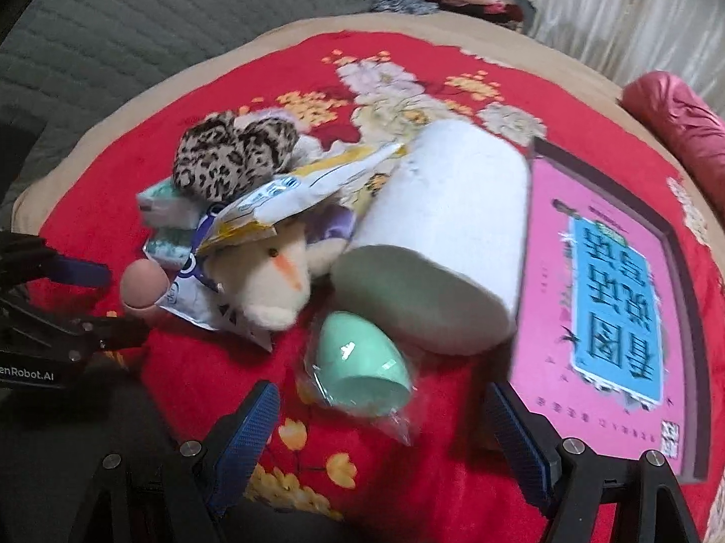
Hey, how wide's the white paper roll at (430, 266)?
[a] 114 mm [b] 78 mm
b

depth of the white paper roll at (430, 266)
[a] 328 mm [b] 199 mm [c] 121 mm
c

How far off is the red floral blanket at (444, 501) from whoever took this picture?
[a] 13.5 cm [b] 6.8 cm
a

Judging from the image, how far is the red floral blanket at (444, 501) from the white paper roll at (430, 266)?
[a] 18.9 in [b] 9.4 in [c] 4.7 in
c

